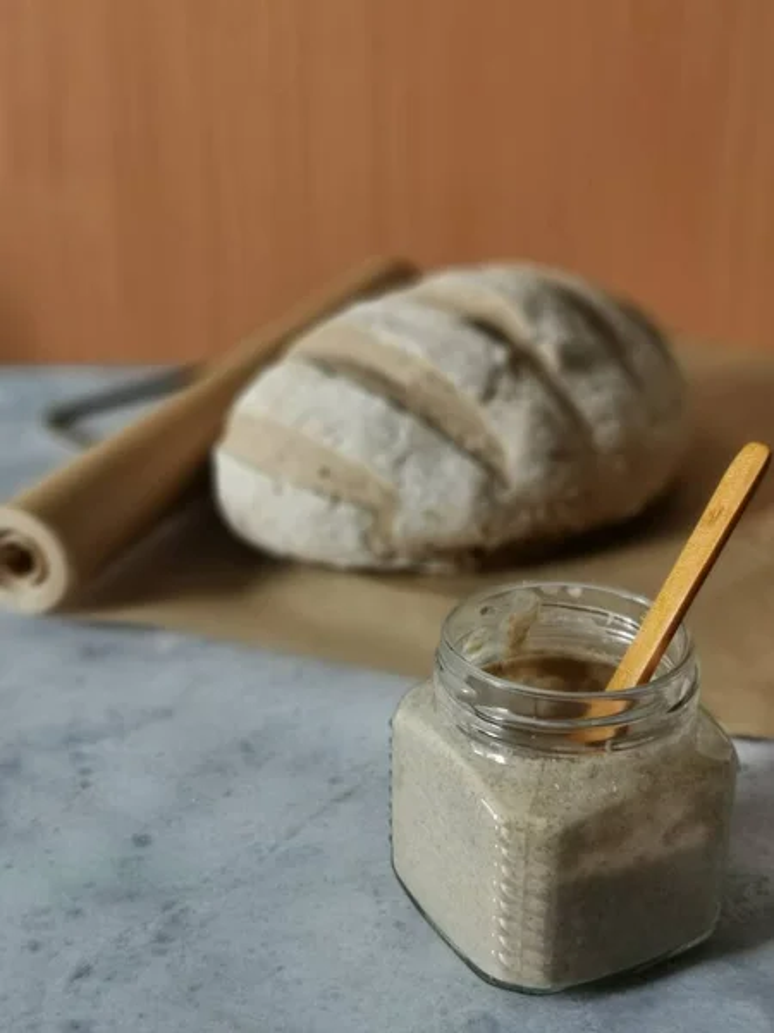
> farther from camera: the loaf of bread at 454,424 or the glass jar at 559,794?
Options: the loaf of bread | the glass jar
the loaf of bread
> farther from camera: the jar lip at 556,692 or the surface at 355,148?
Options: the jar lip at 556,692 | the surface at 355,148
the surface at 355,148
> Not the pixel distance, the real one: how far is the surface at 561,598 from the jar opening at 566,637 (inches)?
0.4 in
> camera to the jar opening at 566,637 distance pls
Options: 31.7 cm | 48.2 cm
48.2 cm
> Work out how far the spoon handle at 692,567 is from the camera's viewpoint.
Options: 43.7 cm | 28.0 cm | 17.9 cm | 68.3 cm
43.7 cm
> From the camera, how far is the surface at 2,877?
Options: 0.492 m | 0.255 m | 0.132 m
0.492 m
